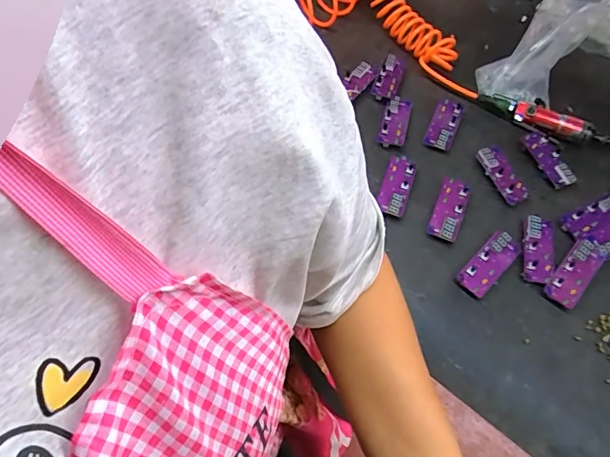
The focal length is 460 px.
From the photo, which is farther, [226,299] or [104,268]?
[226,299]

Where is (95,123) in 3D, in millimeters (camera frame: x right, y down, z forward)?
(-68, -34, 156)

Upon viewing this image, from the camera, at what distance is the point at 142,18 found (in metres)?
0.154

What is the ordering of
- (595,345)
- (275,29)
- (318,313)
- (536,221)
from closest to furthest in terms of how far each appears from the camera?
(275,29) < (318,313) < (595,345) < (536,221)

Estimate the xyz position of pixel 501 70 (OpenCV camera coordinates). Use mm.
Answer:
(375, -303, 853)

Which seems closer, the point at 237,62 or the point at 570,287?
the point at 237,62

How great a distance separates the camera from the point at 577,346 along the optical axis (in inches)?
25.08

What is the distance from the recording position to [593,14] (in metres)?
0.756

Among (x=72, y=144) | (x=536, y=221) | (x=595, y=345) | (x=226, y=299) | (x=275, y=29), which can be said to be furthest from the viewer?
(x=536, y=221)

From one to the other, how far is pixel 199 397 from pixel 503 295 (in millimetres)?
597

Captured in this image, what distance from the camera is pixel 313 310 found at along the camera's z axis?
0.367m

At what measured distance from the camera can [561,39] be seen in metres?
0.783

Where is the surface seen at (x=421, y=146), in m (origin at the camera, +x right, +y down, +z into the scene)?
(0.214, -0.149, 0.825)

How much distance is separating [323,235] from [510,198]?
0.620m

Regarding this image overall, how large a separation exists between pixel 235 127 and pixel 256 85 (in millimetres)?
18

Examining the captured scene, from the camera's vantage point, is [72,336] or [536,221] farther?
[536,221]

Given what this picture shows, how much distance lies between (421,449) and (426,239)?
45.3 centimetres

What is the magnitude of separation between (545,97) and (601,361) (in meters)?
0.483

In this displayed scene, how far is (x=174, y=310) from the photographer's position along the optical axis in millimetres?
188

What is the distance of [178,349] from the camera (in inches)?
7.62

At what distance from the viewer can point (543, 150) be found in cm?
77.9

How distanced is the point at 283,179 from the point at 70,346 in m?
0.103

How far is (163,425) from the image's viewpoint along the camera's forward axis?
193 millimetres
